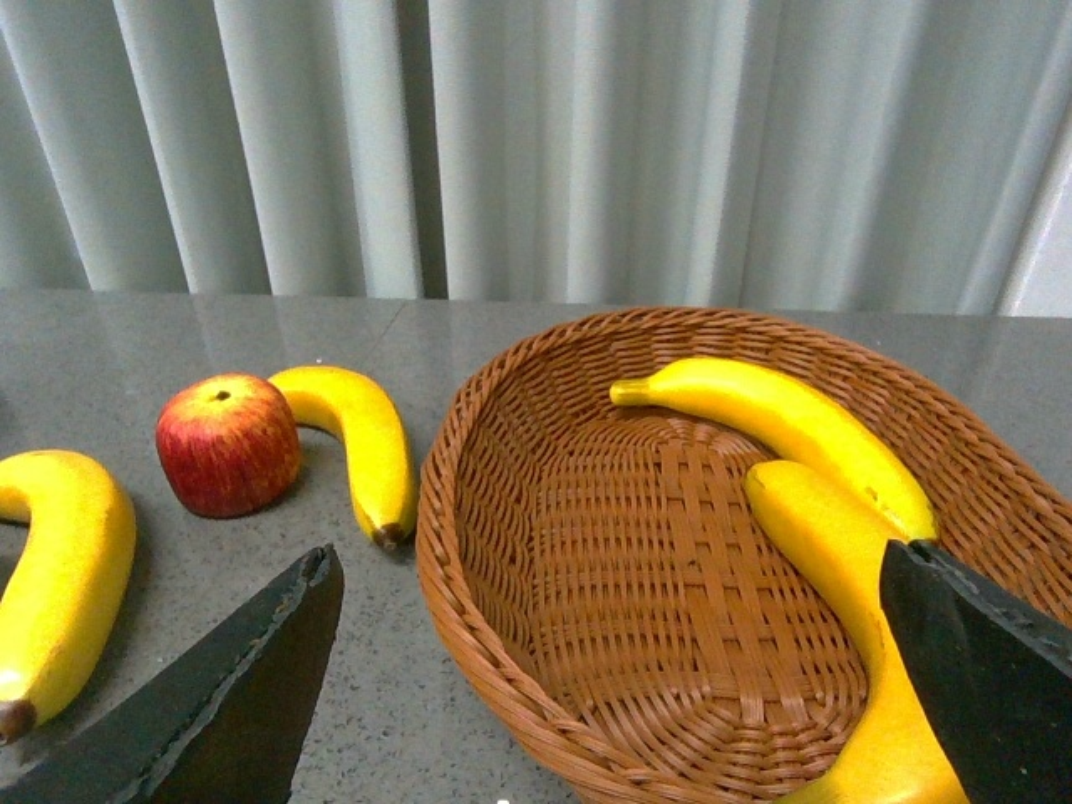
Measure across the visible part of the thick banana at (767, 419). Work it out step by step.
True size ≈ 15.6 cm
Edges: (659, 370), (920, 488)
Size in pixels = √((920 − 659)² + (488 − 370)²) = 286 px
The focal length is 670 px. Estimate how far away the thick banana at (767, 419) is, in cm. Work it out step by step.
Depth = focal length × true size ÷ size in pixels = 670 × 15.6 ÷ 286 = 36.5 cm
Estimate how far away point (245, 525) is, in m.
0.34
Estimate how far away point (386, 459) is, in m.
0.34
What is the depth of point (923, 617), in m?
0.09
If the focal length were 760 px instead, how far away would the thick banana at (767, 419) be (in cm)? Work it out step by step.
Depth = focal length × true size ÷ size in pixels = 760 × 15.6 ÷ 286 = 41.5 cm
